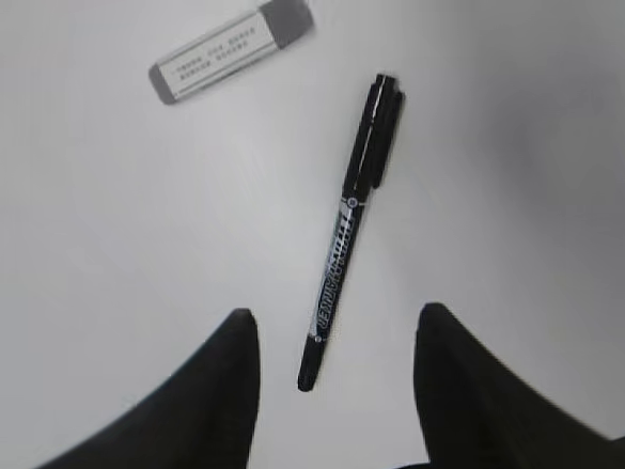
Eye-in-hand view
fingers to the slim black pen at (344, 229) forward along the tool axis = 94 millimetres
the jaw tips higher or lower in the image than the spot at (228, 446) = higher
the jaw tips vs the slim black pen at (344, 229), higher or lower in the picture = lower
